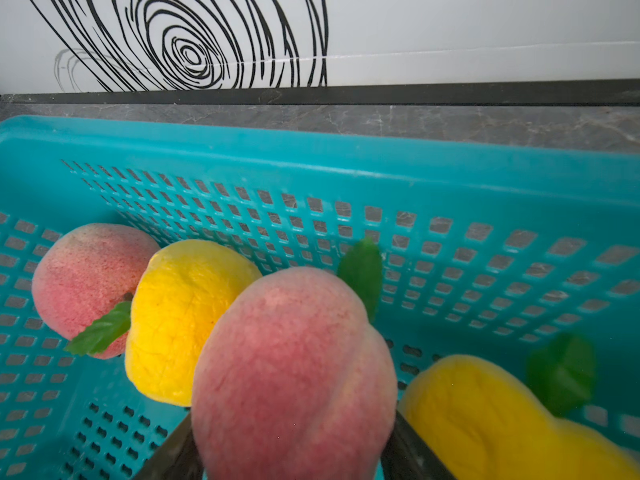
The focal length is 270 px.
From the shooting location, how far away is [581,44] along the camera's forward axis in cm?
20.1

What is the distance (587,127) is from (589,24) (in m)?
0.065

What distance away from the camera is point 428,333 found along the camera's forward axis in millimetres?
153

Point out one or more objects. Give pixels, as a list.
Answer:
- blurred yellow peach (479, 415)

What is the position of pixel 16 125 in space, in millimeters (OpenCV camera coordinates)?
(-167, -59, 130)

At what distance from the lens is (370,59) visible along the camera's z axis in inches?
9.39

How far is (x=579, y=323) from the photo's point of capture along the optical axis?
109 mm

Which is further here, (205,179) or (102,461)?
(102,461)

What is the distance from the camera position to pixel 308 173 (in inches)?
3.45

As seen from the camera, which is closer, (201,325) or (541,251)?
(541,251)

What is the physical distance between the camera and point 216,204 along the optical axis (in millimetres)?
122

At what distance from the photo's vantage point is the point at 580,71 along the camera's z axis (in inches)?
8.43

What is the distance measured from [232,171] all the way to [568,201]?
9.8cm

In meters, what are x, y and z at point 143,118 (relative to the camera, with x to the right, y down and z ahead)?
(-0.193, -0.123, 0.272)

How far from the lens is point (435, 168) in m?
0.078

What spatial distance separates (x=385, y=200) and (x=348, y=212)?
0.017 metres

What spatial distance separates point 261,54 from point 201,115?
0.080m
